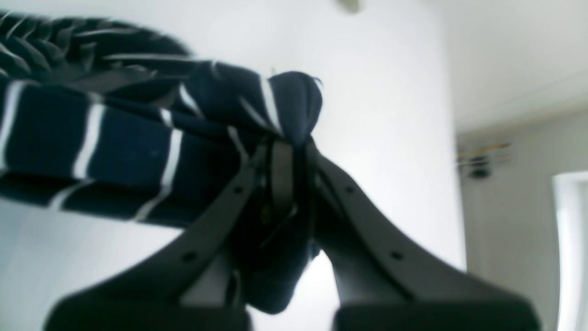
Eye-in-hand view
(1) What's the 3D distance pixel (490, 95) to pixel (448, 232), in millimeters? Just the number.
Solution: 800
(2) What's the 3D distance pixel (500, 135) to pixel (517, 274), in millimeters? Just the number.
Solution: 595
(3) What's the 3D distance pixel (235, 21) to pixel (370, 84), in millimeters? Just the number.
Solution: 215
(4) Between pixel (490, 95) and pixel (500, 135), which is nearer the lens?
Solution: pixel (490, 95)
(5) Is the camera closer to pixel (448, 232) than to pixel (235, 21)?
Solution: No.
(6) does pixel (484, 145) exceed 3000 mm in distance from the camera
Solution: No.
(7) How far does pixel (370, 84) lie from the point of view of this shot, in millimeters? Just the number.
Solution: 392
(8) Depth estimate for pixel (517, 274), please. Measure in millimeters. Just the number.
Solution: 1029
